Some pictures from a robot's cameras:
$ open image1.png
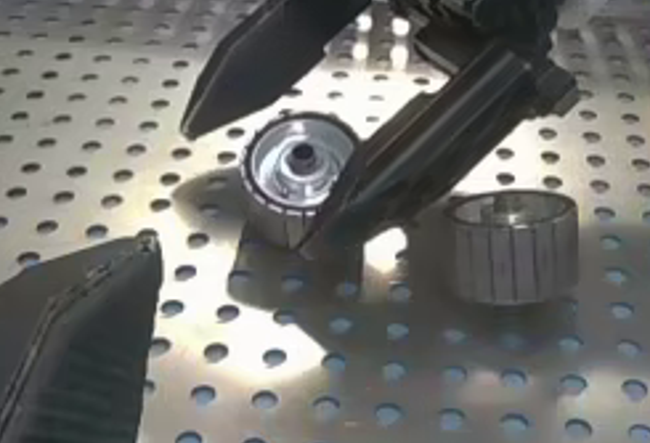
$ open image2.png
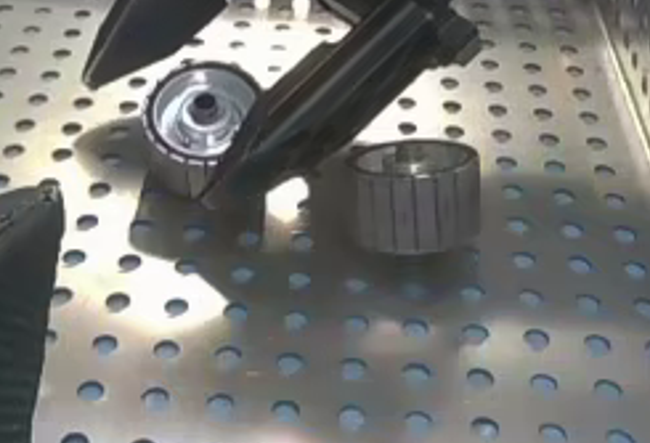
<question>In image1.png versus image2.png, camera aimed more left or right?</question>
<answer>left</answer>
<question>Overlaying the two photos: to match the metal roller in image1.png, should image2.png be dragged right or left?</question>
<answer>right</answer>
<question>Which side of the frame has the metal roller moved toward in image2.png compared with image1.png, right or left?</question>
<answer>left</answer>
